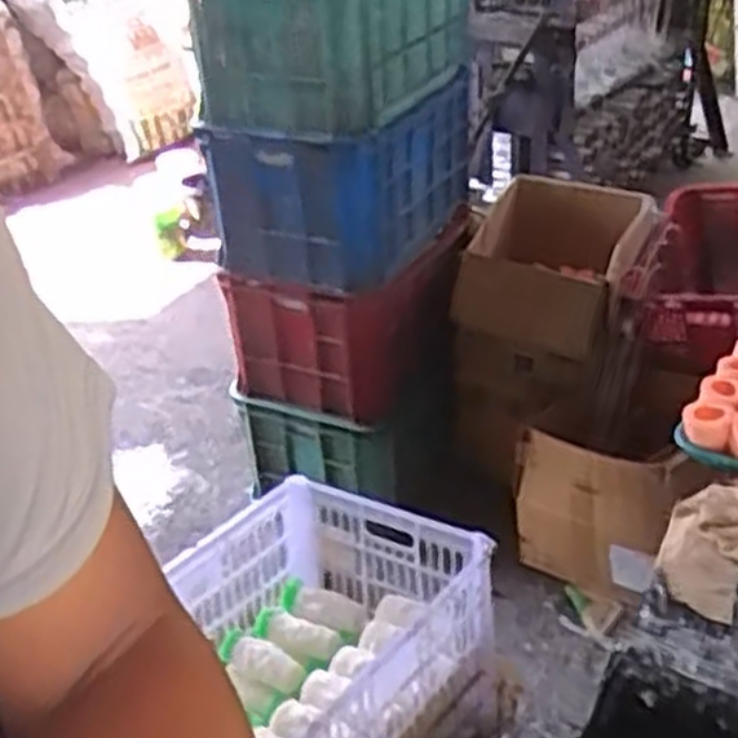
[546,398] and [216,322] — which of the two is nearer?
[546,398]

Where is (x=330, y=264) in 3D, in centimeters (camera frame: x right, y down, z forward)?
(-6.3, -17.1, 165.6)

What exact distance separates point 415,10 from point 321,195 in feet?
1.095

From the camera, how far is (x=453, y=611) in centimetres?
109.3

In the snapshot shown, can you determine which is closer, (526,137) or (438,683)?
(438,683)

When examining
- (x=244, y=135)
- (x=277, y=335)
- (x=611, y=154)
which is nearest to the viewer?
(x=244, y=135)

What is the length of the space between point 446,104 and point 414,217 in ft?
0.740

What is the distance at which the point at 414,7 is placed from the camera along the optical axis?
5.319 ft

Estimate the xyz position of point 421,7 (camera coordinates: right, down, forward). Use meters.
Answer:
(0.086, -0.585, 1.633)

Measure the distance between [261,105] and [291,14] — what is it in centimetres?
14.9

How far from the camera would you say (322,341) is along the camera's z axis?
1.786m

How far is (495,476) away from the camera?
191.0cm

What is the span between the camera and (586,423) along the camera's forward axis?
1.874 m

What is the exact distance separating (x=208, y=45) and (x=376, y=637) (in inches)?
39.12

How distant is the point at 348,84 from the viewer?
155.8cm

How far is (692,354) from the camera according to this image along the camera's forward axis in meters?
1.830

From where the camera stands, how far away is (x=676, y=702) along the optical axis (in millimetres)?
862

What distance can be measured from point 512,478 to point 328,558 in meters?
0.675

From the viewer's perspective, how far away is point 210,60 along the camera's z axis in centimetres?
163.9

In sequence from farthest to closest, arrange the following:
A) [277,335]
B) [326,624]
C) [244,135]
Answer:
[277,335] → [244,135] → [326,624]

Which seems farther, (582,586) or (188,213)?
(188,213)

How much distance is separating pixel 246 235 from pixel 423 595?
31.42 inches

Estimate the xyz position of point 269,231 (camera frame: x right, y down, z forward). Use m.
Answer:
(-0.169, -0.233, 1.719)
